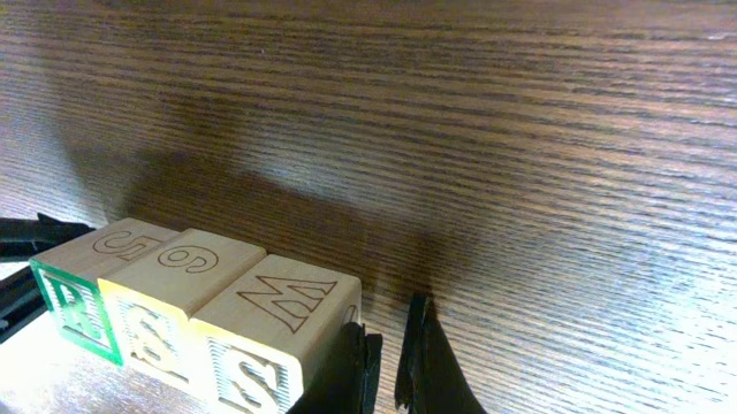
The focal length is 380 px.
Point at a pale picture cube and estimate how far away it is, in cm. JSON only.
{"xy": [165, 286], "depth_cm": 9.1}
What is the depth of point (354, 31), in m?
0.077
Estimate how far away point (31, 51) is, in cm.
11.9
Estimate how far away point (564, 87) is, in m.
0.066
